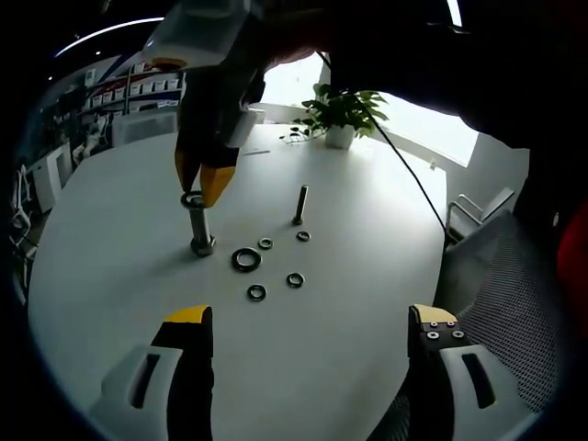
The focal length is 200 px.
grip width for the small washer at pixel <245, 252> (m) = 0.03
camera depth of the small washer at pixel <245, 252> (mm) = 225
